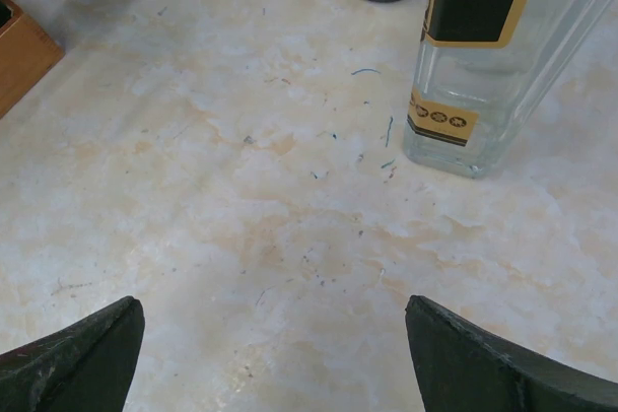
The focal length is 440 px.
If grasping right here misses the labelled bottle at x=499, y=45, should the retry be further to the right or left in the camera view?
right

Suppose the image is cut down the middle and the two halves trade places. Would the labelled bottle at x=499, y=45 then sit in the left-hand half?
yes

